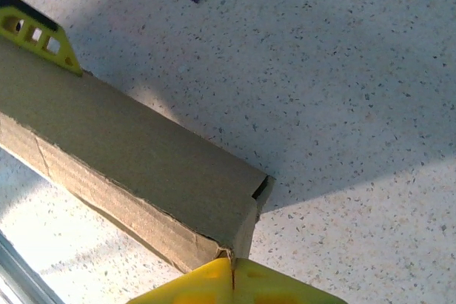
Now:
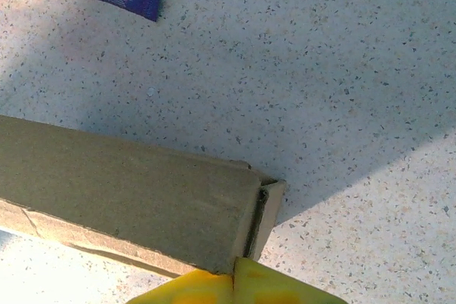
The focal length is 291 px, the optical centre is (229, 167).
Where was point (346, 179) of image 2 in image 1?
[350, 181]
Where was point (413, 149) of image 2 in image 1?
[422, 164]
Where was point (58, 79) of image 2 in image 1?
[100, 45]
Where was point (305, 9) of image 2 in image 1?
[341, 10]
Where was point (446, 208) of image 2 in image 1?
[443, 226]
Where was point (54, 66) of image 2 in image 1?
[99, 32]
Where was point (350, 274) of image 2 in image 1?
[337, 272]
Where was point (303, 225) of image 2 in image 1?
[301, 218]
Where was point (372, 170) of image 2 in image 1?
[377, 177]
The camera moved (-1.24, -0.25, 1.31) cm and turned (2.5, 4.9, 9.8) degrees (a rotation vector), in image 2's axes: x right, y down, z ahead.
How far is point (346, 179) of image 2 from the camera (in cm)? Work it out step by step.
In image 1: (350, 181)
Lens distortion: small
With the camera's turn undone = (350, 181) rotated by (-2.5, -4.9, -9.8) degrees = (324, 175)
Parallax in x = 324 - 346 = -22 px
Pixels from centre = 324 - 229 = 95 px
Depth = (focal length * move right - pixels from centre * move ahead) / parallax = (291 * (-1.24) - 95 * 1.31) / (-22) = (-360.84 - 124.45) / (-22) = -485.29 / (-22) = 22.1 cm
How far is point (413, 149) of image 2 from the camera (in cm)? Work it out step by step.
In image 1: (422, 164)
Lens distortion: small
With the camera's turn undone = (422, 164) rotated by (-2.5, -4.9, -9.8) degrees = (386, 147)
Parallax in x = 386 - 413 = -27 px
Pixels from centre = 386 - 229 = 157 px
Depth = (focal length * move right - pixels from centre * move ahead) / parallax = (291 * (-1.24) - 157 * 1.31) / (-27) = (-360.84 - 205.67) / (-27) = -566.51 / (-27) = 21.0 cm
